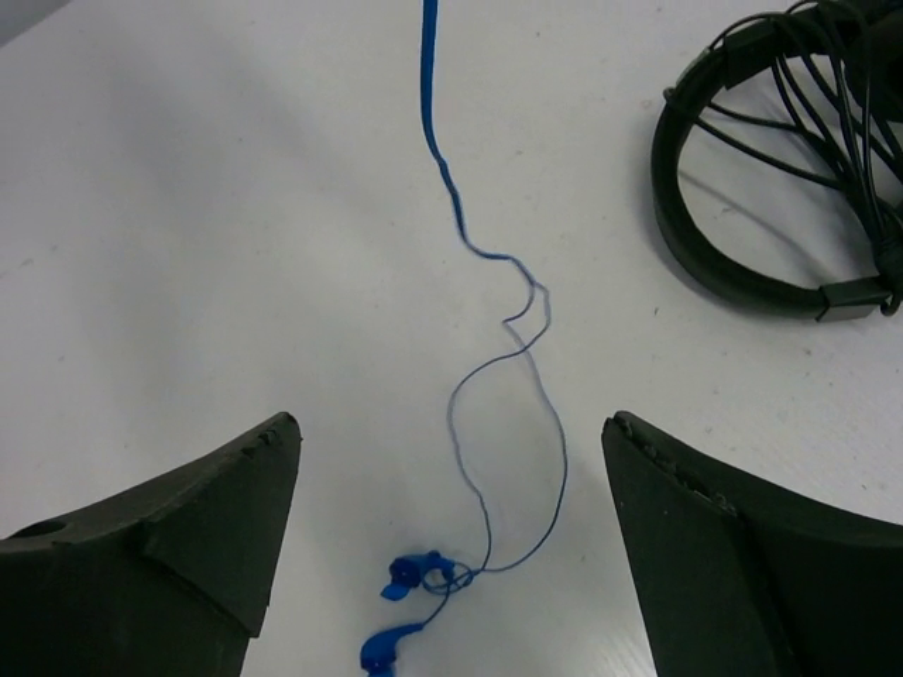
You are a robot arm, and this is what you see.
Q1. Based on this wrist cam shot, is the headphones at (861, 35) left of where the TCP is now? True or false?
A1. False

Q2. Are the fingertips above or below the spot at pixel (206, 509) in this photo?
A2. Above

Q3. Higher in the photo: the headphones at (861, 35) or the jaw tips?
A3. The headphones at (861, 35)

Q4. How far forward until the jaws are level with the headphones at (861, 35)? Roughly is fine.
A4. 8 inches

